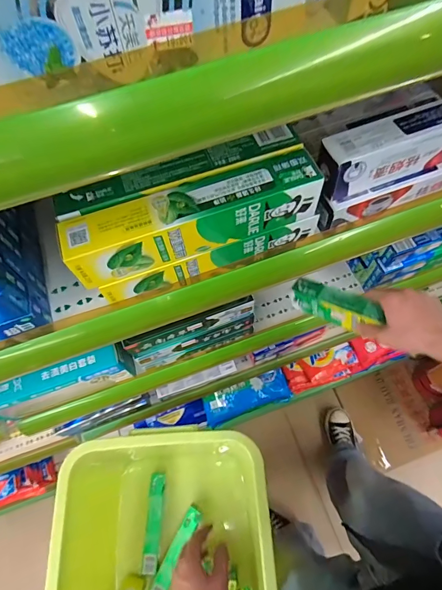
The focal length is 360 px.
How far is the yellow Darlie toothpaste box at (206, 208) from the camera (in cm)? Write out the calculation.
Edges: (64, 260), (323, 176)
Real size: about 25.6 cm
Apparent size = sqrt((323 - 64)^2 + (260 - 176)^2) = 272 px
Depth = focal length * real size / apparent size = 360 * 25.6 / 272 = 33.9 cm
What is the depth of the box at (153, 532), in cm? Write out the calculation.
Edges: (158, 472), (149, 578)
Real size: about 24.2 cm
Apparent size = sqrt((158 - 149)^2 + (578 - 472)^2) = 106 px
Depth = focal length * real size / apparent size = 360 * 24.2 / 106 = 82.2 cm
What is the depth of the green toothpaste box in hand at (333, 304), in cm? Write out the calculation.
Edges: (293, 294), (386, 322)
Real size: about 14.9 cm
Apparent size = sqrt((386 - 293)^2 + (322 - 294)^2) = 97 px
Depth = focal length * real size / apparent size = 360 * 14.9 / 97 = 55.3 cm
